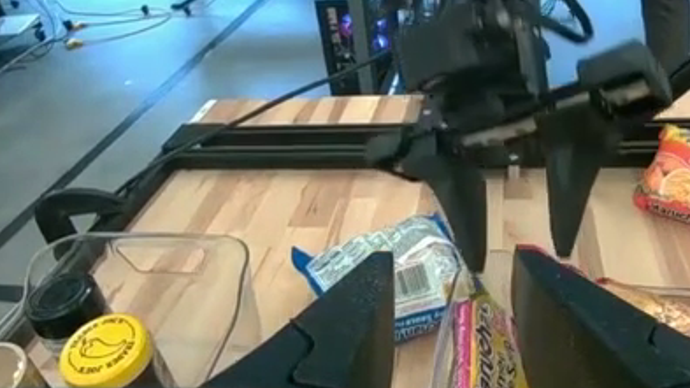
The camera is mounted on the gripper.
Q1. Depth check: which is nearer the camera, the spot at pixel (x=625, y=141) or the spot at pixel (x=546, y=385)?
A1. the spot at pixel (x=546, y=385)

Q2. which is deeper the spot at pixel (x=111, y=273) or the spot at pixel (x=202, y=64)
A2. the spot at pixel (x=202, y=64)

Q3. Camera distance of the spot at pixel (x=225, y=27)?
A3. 391.2 cm

Q4. Assess if the spot at pixel (x=93, y=116) is at a larger distance from the camera than the spot at pixel (x=587, y=344).
A4. yes

